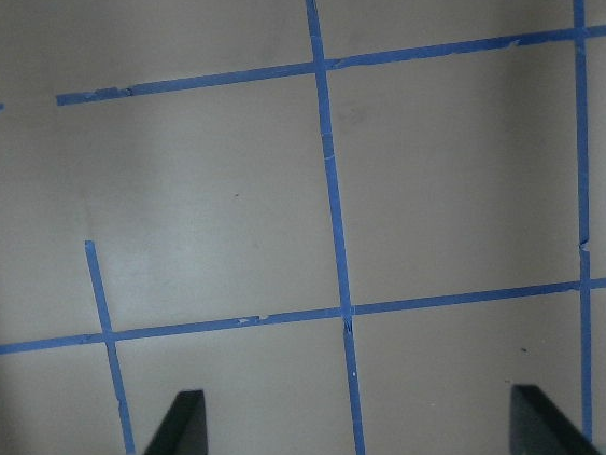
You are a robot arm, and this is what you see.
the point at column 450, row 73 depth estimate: 45 centimeters
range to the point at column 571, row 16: 44 centimeters
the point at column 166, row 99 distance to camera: 47 centimeters
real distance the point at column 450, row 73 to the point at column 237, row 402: 39 centimeters
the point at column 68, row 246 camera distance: 51 centimeters
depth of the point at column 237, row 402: 53 centimeters
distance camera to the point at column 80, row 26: 46 centimeters
